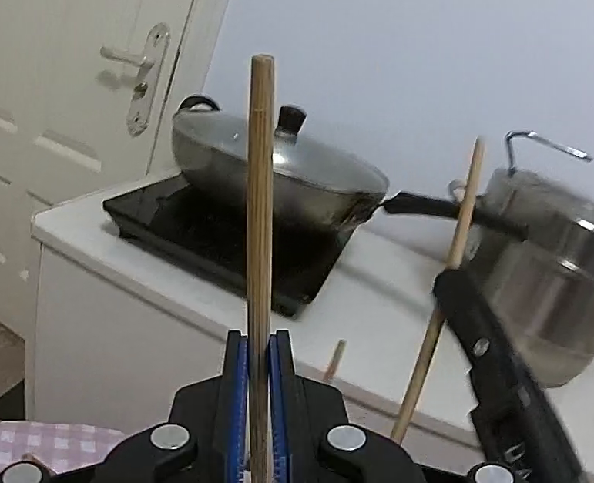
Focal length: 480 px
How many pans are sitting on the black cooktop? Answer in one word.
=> One
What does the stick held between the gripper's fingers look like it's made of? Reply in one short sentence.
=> It looks like it's made of wood or bamboo.
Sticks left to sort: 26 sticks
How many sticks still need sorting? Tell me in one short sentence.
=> There are 26 sticks left to sort.
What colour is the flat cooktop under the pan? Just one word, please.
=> Black
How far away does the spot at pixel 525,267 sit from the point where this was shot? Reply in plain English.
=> 53.8 centimeters.
